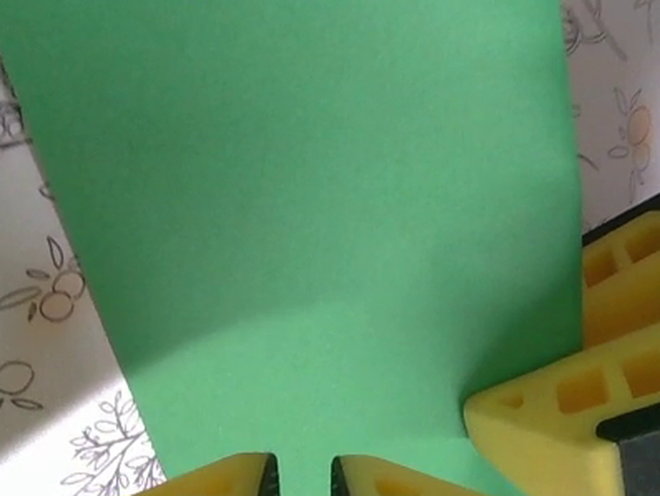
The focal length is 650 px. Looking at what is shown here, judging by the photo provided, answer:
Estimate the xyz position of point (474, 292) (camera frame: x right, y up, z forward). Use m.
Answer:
(0.030, -0.009, 0.138)

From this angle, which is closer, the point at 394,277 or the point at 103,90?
the point at 103,90

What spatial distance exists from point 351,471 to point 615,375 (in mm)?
67

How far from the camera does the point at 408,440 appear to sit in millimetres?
144

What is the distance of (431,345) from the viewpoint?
139mm

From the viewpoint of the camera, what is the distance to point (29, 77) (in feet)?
0.31

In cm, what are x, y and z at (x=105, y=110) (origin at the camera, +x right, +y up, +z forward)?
(-3.5, 2.1, 9.9)

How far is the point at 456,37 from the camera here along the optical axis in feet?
0.39

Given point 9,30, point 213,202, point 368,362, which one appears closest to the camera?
point 9,30

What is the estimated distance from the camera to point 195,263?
4.42 inches

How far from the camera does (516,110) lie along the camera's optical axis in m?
0.13

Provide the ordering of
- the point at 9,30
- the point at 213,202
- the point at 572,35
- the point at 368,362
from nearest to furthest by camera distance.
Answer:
1. the point at 9,30
2. the point at 213,202
3. the point at 368,362
4. the point at 572,35

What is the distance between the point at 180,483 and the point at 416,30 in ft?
0.27

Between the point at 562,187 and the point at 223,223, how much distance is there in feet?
0.23

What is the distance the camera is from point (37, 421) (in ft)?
0.34

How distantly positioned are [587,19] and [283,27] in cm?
10.8

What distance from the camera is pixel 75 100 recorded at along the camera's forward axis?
0.318 ft

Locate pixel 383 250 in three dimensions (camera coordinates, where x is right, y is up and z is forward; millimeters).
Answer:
(10, 0, 127)

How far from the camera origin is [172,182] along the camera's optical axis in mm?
107

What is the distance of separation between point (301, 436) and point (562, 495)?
0.172 ft

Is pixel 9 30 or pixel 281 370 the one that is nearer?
pixel 9 30

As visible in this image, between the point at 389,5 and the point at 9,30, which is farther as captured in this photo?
the point at 389,5
